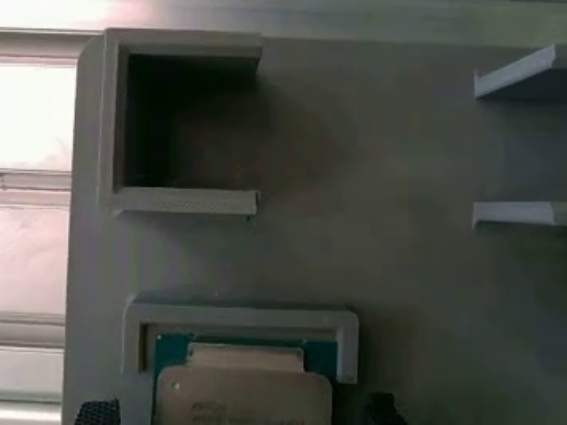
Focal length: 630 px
**Can you tell how far pixel x=8, y=2 is from the camera, in centimeters?**
16.7cm

**Let me know the depth of pixel x=296, y=194. Report lengths in centimeters.**
17.0cm

**Distance of pixel x=116, y=2 relative to pixel x=370, y=8, in centimeters?**
7.2cm

**What depth does the camera see pixel x=258, y=160 at, in centimeters?**
16.9cm

**Depth of pixel x=370, y=8 from the viewer, in centimeters?**
17.9cm

**Say the depth of pixel x=70, y=402. Report lengths in centimeters.**
16.4cm

